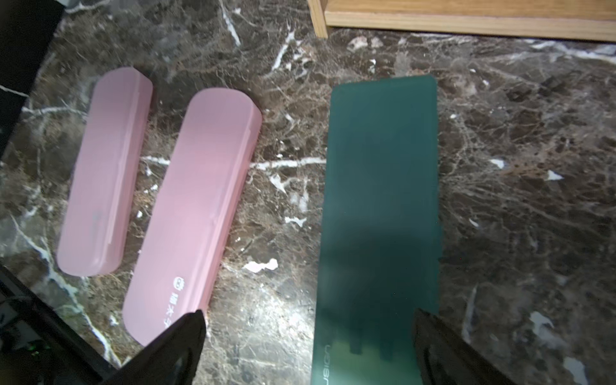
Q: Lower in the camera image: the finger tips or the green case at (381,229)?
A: The finger tips.
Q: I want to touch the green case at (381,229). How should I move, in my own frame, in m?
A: 0.046 meters to the right, then 0.013 meters up, then 0.047 meters forward.
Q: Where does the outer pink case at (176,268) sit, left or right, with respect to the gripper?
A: Left.
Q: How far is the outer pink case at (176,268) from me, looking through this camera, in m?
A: About 0.183 meters.
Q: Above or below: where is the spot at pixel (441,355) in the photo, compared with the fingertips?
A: Below.
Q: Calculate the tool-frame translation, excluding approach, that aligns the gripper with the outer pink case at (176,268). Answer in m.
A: 0.110 meters to the left, then 0.044 meters down.
